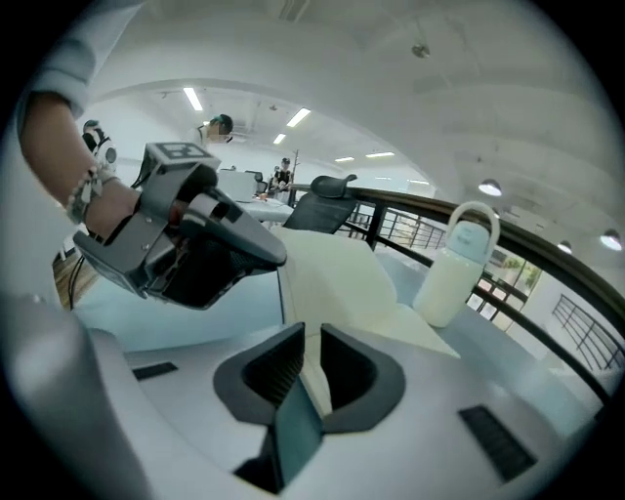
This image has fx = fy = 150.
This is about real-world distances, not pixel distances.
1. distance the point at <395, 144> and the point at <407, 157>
~473 millimeters
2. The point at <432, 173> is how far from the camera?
~2955 millimeters
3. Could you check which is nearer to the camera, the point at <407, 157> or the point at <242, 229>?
the point at <242, 229>
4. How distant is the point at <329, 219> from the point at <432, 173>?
~4130 millimeters
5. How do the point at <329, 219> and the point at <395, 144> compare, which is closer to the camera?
the point at <329, 219>
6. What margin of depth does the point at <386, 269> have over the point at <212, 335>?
~287 millimeters
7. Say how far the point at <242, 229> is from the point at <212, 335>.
~133 millimeters
